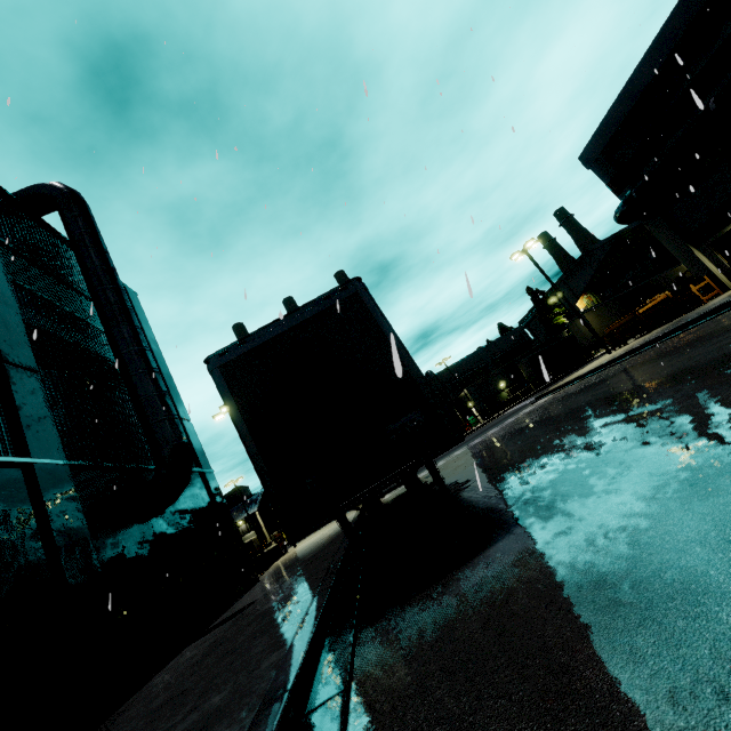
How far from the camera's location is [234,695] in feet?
12.2

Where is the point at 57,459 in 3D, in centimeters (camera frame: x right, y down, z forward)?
(-688, 211, 817)

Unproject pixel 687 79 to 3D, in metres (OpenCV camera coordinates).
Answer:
(14.07, -12.52, 16.00)

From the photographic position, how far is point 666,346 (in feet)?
44.1

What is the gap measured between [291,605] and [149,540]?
234 inches

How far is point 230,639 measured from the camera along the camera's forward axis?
668cm

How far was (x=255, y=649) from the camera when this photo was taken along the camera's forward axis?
4.96m

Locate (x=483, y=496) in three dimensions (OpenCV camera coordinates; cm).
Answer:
(234, 259, 723)

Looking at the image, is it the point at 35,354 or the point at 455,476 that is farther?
the point at 455,476

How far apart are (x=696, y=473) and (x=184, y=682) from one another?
7182 mm

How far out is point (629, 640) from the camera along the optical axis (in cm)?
192

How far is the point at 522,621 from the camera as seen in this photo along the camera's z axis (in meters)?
2.61

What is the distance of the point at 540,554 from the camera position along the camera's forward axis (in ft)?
11.3

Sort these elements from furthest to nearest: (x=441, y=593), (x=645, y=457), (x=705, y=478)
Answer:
(x=645, y=457) > (x=441, y=593) > (x=705, y=478)

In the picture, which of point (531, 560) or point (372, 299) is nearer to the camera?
point (531, 560)

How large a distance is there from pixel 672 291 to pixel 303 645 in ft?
133

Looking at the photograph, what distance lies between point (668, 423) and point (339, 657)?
5.02 m

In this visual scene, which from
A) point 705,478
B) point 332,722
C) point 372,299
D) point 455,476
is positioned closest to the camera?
point 332,722

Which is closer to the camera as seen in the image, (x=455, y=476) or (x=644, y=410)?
(x=644, y=410)

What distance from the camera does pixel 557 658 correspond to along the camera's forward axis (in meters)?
2.09

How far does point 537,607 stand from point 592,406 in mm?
9078

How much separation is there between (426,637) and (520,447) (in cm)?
843

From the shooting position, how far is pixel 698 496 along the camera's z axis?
9.33 feet
